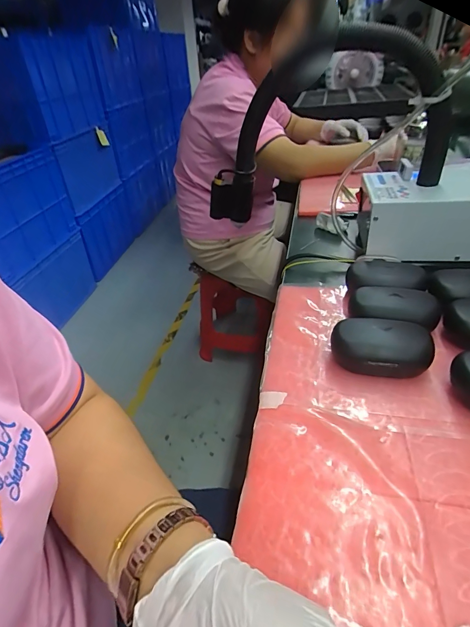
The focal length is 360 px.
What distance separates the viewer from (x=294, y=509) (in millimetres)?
243

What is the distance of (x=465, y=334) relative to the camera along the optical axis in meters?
0.343

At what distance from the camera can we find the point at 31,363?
238mm

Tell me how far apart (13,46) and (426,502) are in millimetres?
1902

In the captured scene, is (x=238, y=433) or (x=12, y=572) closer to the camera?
(x=12, y=572)

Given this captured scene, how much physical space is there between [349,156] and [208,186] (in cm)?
37.6

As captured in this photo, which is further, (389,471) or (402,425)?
(402,425)

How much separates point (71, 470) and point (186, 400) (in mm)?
1128

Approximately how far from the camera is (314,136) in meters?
1.061

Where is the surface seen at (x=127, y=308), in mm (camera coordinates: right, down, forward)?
(-673, -31, 2260)

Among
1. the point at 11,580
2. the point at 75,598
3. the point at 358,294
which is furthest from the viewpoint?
the point at 358,294

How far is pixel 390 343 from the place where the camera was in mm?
320

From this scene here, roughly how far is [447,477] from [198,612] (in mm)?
189

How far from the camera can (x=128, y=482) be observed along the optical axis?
0.237 m

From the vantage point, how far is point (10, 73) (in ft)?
4.709

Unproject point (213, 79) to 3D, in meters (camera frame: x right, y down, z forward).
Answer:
(-0.051, -0.562, 0.863)

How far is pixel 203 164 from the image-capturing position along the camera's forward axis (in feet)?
3.081

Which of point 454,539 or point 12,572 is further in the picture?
point 454,539

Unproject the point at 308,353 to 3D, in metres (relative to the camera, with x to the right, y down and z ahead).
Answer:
(0.074, 0.041, 0.361)

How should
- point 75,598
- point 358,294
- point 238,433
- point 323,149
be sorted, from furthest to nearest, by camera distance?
point 238,433
point 323,149
point 358,294
point 75,598

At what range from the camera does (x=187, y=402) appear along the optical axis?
134.6 cm

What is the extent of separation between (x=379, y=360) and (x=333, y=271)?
224 mm
